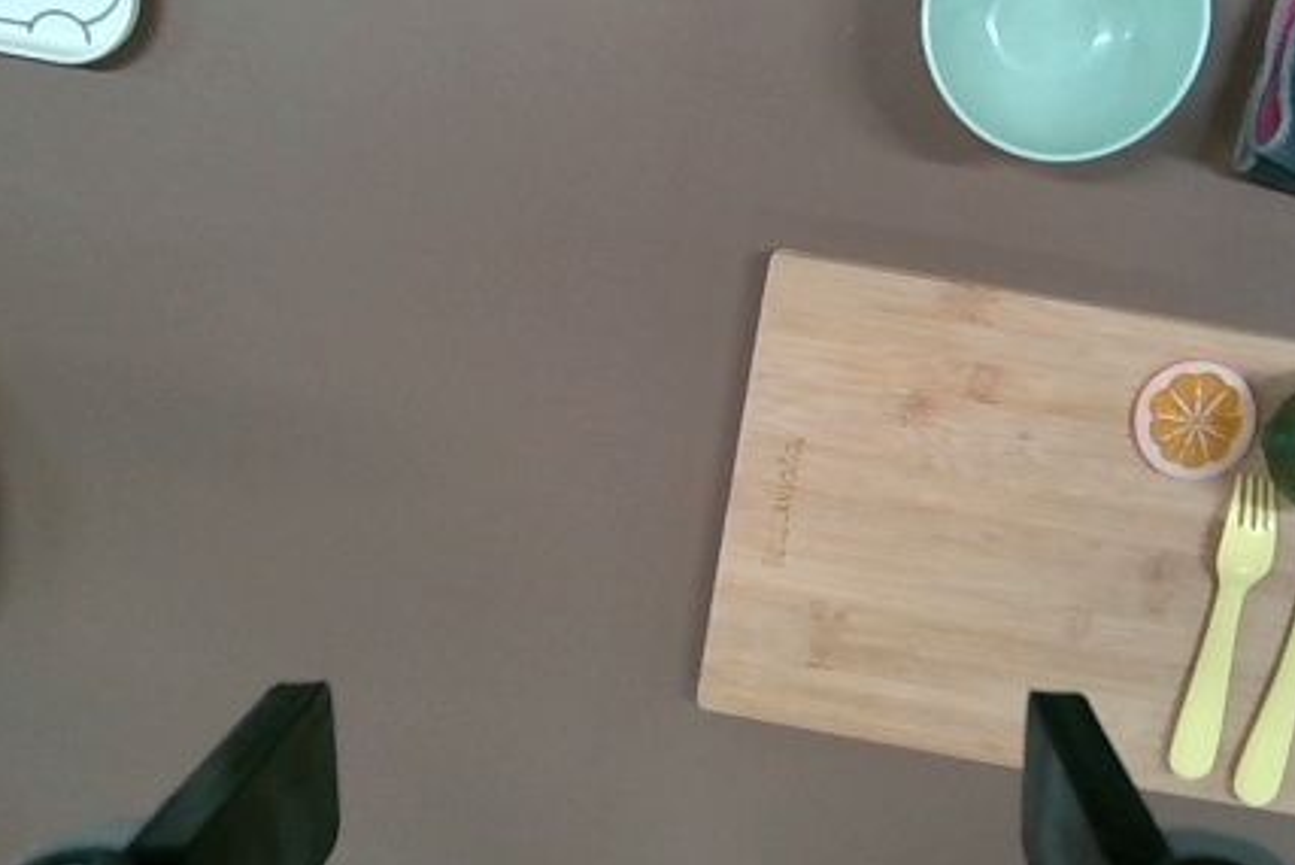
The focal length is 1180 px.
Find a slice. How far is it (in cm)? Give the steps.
Position in the image: (1196, 408)
Opposite edges: (1132, 420), (1254, 420)
Size in the image = 1254 - 1132 = 122 px
Actual size ≈ 5.6 cm
Distance from the camera = focal length · actual size / size in the image = 1180 · 5.6 / 122 = 54.2 cm
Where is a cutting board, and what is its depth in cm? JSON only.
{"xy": [953, 538], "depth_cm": 57.2}
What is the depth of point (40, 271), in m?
0.593
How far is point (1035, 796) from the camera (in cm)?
14.1
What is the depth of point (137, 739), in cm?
63.1
